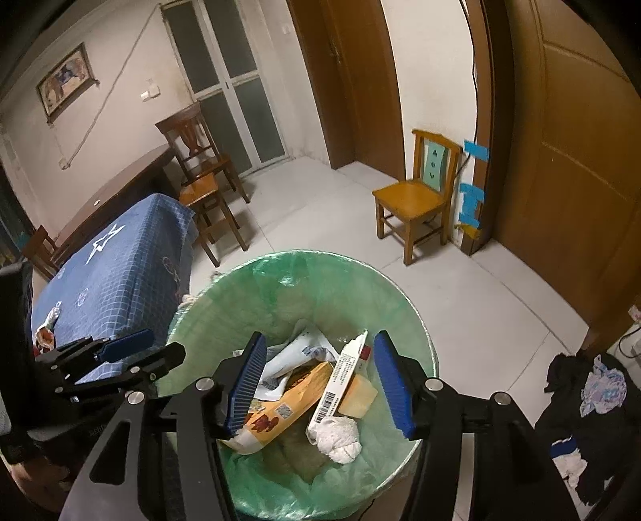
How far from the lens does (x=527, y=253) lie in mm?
944

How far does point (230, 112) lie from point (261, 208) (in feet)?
3.50

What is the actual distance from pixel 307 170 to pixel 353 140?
0.50m

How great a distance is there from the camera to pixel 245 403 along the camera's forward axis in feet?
0.27

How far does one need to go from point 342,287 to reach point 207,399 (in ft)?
0.69

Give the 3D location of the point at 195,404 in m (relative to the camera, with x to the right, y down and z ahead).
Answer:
(-0.039, 0.042, 0.063)

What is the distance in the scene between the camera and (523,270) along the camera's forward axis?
95.6cm

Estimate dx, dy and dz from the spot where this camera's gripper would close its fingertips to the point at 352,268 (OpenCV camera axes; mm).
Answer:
(32, -42, 117)

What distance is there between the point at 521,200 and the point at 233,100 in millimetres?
2344

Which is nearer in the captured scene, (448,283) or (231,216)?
(448,283)

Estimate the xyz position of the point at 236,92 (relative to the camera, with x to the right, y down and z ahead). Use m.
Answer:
(-0.769, -1.661, 1.725)

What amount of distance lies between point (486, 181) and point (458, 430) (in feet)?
3.52

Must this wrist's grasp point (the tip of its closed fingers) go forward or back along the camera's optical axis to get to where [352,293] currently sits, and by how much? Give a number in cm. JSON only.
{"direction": "forward", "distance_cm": 13.5}

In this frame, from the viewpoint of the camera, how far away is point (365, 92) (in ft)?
4.43

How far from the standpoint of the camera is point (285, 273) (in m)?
0.27

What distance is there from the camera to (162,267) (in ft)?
1.37

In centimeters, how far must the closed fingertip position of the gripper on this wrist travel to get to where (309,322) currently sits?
19.2

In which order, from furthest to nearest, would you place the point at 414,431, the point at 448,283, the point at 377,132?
1. the point at 377,132
2. the point at 448,283
3. the point at 414,431

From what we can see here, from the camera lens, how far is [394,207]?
101.5 centimetres

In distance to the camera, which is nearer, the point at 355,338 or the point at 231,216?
the point at 355,338

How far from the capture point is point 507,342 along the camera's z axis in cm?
77.4

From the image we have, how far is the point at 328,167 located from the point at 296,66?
3.193 feet

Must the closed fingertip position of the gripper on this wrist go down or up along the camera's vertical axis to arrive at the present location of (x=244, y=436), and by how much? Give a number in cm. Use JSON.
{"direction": "down", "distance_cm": 12.3}

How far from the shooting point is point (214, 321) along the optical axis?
264 mm

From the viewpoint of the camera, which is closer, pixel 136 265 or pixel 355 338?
pixel 355 338

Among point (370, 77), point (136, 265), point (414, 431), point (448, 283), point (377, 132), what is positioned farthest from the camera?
point (377, 132)

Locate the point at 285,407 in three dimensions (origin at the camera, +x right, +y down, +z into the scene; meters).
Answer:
(-0.038, 0.145, 0.237)
